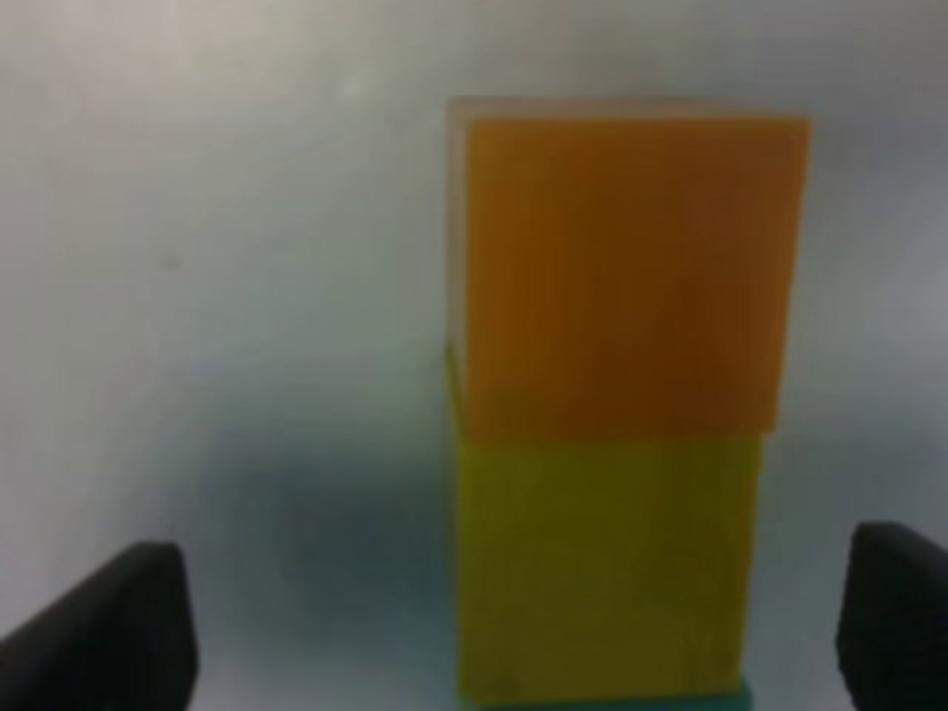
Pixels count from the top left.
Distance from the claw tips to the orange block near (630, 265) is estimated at 5 cm.
